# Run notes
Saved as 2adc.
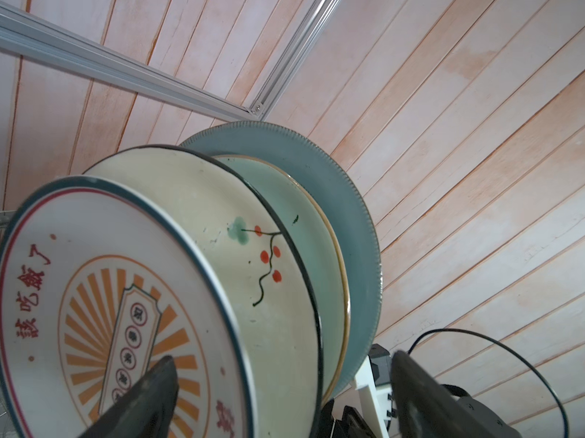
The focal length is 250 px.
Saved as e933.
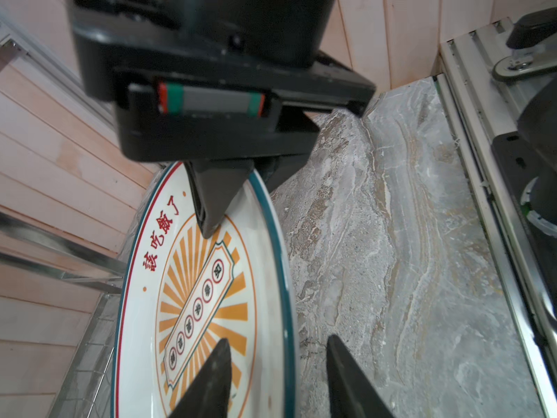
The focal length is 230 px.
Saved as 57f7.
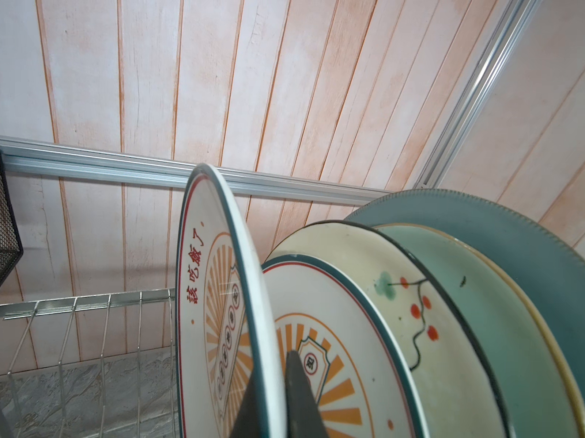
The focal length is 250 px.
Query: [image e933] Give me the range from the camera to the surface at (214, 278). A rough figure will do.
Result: That's 14 centimeters.
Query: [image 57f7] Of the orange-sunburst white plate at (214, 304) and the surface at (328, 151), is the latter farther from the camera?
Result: yes
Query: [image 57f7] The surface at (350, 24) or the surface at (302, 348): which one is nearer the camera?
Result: The nearer one is the surface at (302, 348).
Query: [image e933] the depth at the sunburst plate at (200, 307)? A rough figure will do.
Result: Close to 14 centimeters.
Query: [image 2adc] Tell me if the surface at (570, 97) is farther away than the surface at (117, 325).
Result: yes
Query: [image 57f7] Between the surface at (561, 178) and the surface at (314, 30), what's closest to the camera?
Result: The surface at (314, 30).
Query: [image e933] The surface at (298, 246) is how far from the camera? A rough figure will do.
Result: About 35 centimeters.
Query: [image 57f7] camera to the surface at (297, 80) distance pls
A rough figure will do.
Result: 41 centimeters from the camera.
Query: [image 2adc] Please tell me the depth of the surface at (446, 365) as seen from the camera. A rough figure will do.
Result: Depth: 57 centimeters.
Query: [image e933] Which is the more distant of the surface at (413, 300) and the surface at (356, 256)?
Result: The surface at (356, 256) is deeper.
